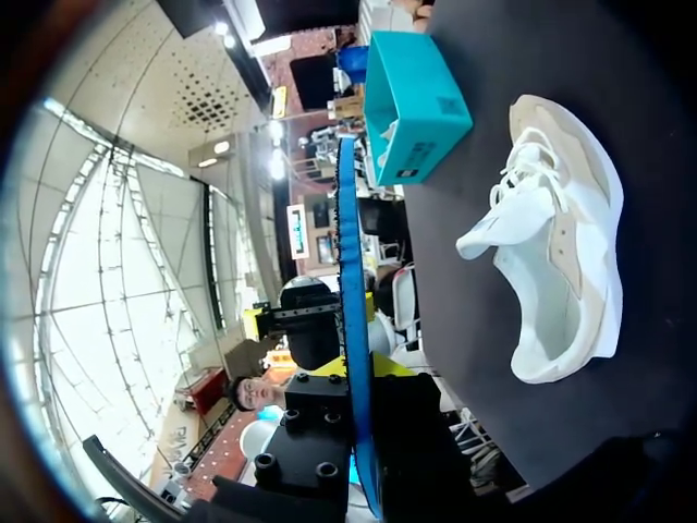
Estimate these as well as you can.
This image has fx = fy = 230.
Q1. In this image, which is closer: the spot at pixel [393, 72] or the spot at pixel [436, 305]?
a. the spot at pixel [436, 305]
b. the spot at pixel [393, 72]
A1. b

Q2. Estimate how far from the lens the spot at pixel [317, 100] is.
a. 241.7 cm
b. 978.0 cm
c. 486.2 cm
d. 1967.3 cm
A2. c

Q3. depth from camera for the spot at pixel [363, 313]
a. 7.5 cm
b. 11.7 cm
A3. a

